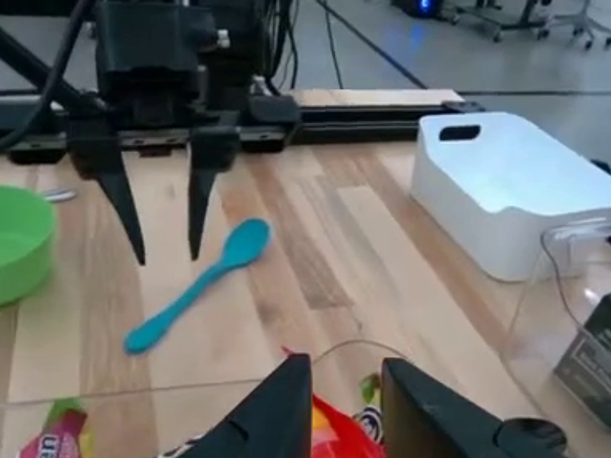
If the ramen packet near (53, 457) were pushed directly away from the centre of the photo, which way would it move in the image, right or left?
Left

With a depth crop keeping only points closer than some threshold, which of the ramen packet near (53, 457) or the spoon near (248, 238) could be kept while the other is removed?
The ramen packet

If the picture were mirrored vertically, on which side of the ramen packet near (53, 457) would the spoon near (248, 238) show up, right or left?
Right

